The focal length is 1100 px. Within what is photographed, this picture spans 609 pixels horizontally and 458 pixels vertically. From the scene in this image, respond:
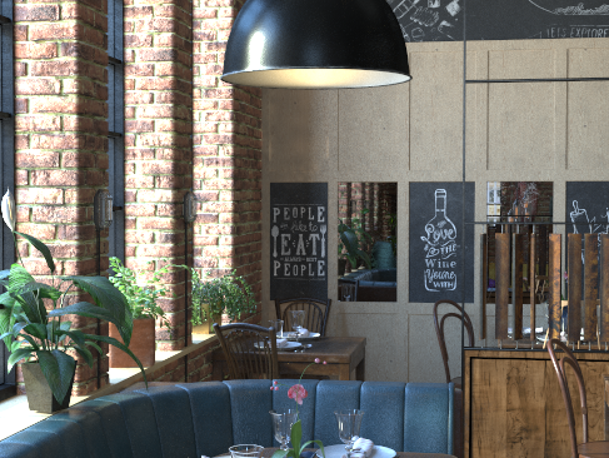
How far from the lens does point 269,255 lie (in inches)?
282

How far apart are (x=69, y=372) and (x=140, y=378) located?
3.81 feet

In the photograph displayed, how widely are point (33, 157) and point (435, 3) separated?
3658mm

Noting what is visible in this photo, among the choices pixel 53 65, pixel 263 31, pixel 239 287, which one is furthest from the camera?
pixel 239 287

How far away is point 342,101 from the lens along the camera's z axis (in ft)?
23.1

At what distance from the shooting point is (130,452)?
3850mm

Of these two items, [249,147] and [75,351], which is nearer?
[75,351]

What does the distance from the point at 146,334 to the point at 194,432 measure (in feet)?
2.33

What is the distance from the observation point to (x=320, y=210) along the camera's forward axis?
7.10 meters

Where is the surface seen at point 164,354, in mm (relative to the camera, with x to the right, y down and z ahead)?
(-646, 580, 5074)

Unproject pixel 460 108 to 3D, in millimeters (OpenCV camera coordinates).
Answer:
(978, -757, 6930)

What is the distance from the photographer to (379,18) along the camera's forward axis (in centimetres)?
287

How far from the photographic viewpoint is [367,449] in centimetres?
372

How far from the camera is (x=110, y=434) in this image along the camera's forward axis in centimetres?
375

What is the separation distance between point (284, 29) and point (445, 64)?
4271 mm

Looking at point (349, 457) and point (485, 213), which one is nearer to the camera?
point (349, 457)

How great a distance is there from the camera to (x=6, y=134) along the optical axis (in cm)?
399

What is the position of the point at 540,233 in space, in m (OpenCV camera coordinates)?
(1.47, 0.03, 6.87)

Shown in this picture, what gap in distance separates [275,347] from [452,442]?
1527 mm

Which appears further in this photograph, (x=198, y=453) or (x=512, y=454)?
(x=512, y=454)

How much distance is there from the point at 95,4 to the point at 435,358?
369 centimetres

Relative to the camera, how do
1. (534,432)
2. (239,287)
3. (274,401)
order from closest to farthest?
(274,401) < (534,432) < (239,287)

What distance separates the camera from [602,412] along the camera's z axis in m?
5.12
